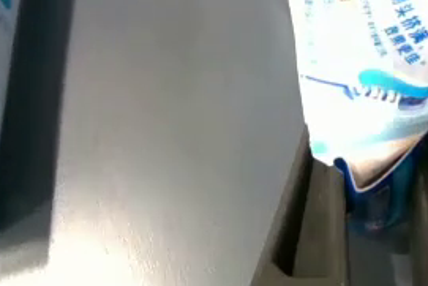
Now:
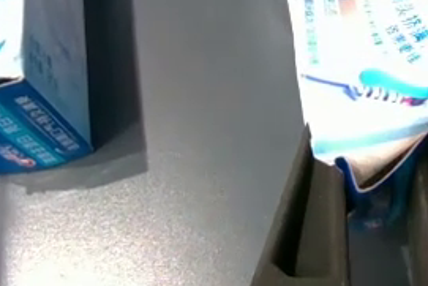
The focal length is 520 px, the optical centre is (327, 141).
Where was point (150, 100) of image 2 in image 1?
[65, 181]
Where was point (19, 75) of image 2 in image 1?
out of view
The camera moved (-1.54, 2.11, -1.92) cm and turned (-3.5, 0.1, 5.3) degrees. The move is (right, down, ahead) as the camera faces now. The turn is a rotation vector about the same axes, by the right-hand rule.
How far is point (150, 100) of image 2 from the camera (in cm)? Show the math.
In image 1: (65, 181)
Lens distortion: small
Without the rotation = (65, 181) rotated by (3.5, -0.1, -5.3) degrees = (68, 173)
Disparity in x = 68 − 150 = -82 px
Pixels from centre = 68 − 327 = -259 px
Depth = (focal length × move right − pixels from centre × move ahead) / disparity = (520 × (-1.54) − (-259) × (-1.92)) / (-82) = (-800.8 − 497.28) / (-82) = -1298.08 / (-82) = 15.8 cm
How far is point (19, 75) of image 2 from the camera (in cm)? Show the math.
In image 1: out of view, so can't triangulate
Estimated depth ≈ 11.2 cm
